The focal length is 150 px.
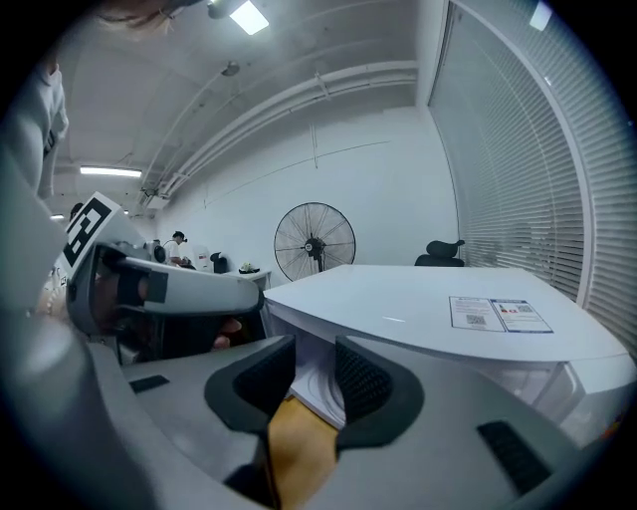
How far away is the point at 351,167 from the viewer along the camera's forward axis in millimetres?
1505

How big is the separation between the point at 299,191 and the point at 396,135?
1306 mm

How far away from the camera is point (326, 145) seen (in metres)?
1.57

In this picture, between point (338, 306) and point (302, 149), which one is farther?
point (302, 149)

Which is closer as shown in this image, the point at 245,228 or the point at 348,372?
the point at 348,372

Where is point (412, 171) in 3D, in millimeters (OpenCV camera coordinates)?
(925, -861, 1213)

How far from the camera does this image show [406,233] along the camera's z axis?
4.334 feet

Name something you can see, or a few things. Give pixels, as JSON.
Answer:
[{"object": "printed label", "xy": [498, 315]}]

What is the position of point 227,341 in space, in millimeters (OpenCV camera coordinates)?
(-91, 82, 126)

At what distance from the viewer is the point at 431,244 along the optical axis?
42.06 inches

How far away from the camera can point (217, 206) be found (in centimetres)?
234.8

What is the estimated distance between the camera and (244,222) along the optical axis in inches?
84.45

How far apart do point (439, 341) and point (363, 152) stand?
188.8 cm

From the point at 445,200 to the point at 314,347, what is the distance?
61.40 inches

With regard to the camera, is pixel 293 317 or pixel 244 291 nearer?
pixel 244 291

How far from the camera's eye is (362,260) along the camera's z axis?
61.74 inches

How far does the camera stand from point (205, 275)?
0.08m

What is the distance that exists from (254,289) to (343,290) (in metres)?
0.15
